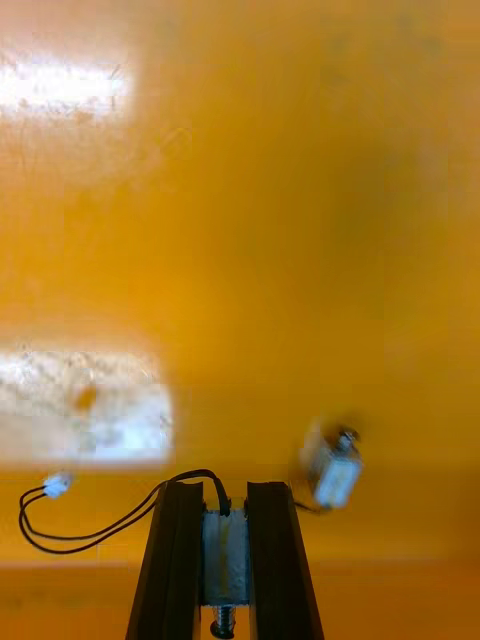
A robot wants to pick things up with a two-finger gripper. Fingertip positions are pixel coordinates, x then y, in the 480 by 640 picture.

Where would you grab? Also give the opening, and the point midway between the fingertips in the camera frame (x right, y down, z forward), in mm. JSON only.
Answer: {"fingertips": [[288, 452], [376, 472]], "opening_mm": 34, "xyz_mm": [36, 52, 134]}

